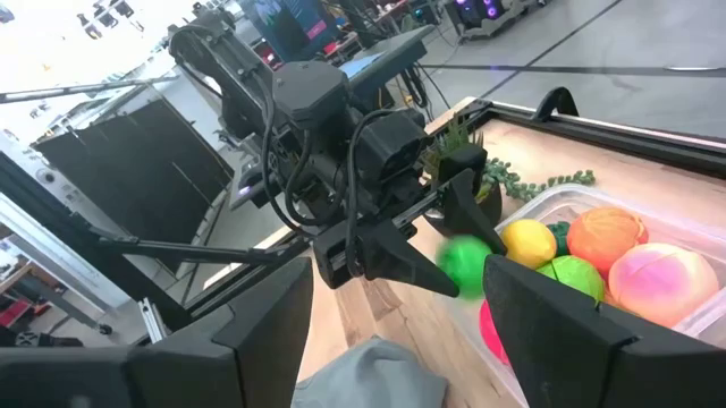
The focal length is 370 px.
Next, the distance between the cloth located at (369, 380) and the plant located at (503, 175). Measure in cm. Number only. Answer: 28.4
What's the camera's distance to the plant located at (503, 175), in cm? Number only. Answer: 45.1
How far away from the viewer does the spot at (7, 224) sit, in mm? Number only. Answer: 3594
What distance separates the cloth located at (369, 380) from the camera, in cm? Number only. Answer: 32.1
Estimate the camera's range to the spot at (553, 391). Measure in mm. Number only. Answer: 74
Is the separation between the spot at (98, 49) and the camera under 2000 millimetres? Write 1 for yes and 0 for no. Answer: 0
